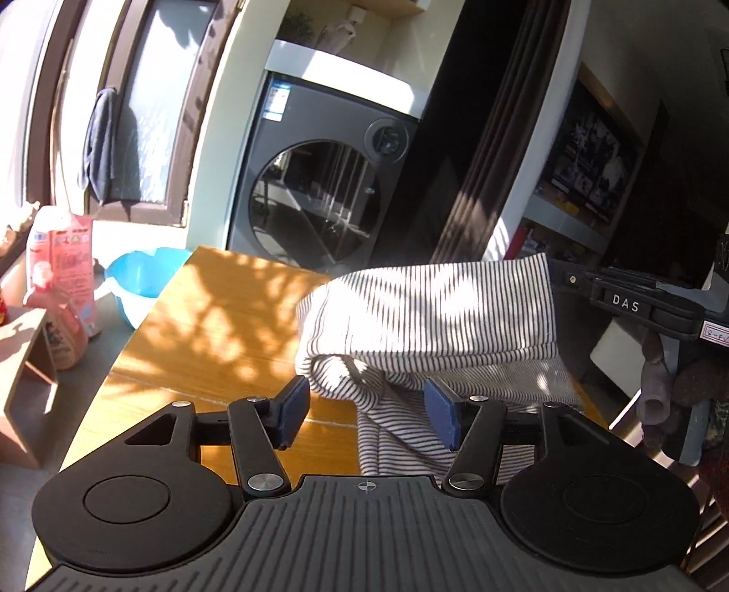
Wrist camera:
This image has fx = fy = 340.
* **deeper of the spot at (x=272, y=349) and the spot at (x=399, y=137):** The spot at (x=399, y=137)
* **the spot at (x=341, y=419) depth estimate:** 0.27 meters
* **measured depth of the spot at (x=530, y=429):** 0.09 meters
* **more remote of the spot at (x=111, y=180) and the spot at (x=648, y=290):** The spot at (x=111, y=180)
